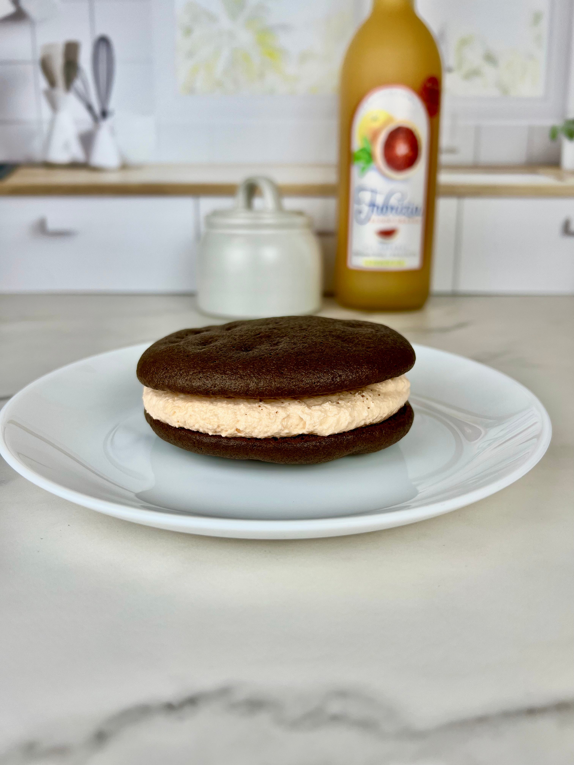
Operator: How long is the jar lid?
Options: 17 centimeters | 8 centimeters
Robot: 8 centimeters
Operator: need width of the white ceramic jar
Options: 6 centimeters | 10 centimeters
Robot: 10 centimeters
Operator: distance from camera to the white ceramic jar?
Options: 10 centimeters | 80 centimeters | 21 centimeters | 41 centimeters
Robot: 80 centimeters
